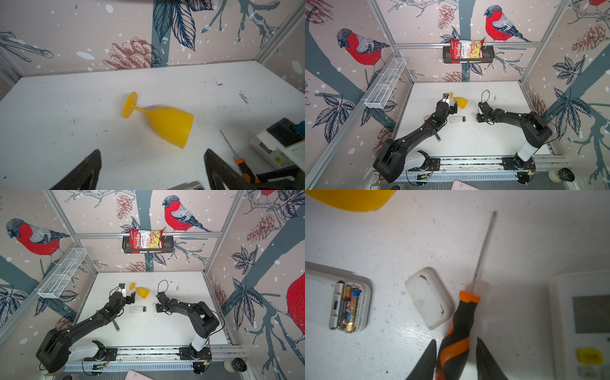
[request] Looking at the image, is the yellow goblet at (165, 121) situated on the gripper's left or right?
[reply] right
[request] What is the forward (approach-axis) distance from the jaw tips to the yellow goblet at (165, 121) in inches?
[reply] 5.1
